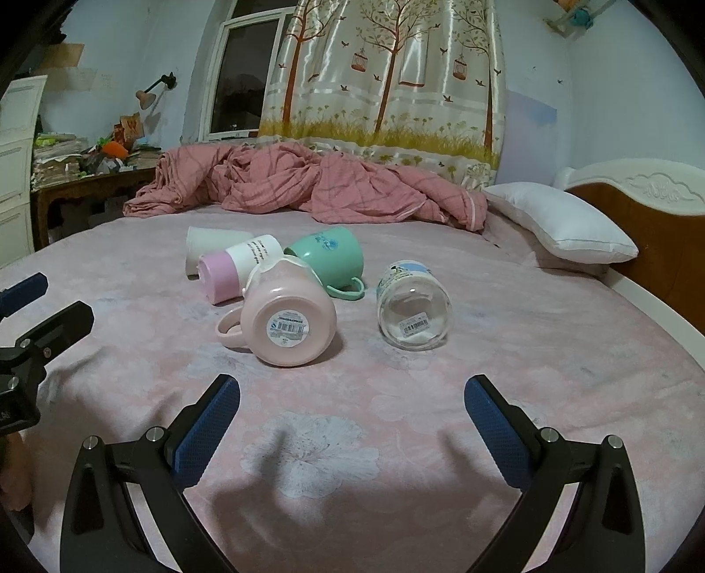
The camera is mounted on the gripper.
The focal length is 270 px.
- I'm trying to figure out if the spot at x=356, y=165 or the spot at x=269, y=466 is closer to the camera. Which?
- The spot at x=269, y=466
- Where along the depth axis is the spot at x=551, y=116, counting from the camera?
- 0.928 m
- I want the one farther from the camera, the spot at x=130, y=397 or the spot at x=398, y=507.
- The spot at x=130, y=397
